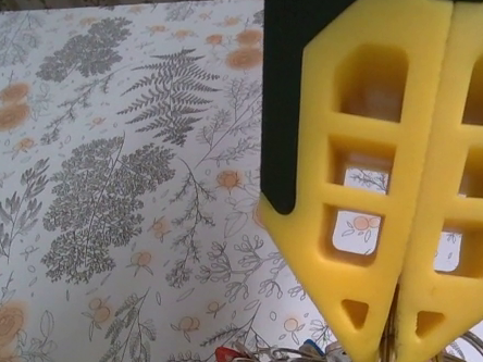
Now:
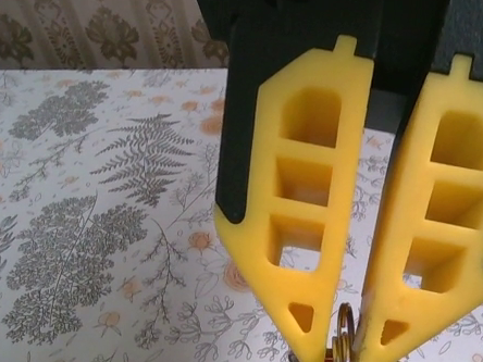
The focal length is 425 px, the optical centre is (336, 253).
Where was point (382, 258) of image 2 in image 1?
moved
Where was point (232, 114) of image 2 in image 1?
moved
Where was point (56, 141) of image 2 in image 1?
[82, 82]
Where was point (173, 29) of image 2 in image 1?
out of view
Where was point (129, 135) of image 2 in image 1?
[154, 72]
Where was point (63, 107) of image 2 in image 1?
[87, 46]
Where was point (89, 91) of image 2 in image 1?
[112, 29]
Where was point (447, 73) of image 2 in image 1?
moved
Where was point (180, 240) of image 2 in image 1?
[208, 179]
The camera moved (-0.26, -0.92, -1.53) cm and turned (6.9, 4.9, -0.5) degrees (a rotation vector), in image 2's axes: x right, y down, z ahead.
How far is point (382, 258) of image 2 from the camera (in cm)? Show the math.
Same point in image 1: it moved, so can't triangulate
Depth: about 8.2 cm
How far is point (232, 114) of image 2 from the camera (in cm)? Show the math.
Same point in image 1: it moved, so can't triangulate
Depth: about 7.8 cm
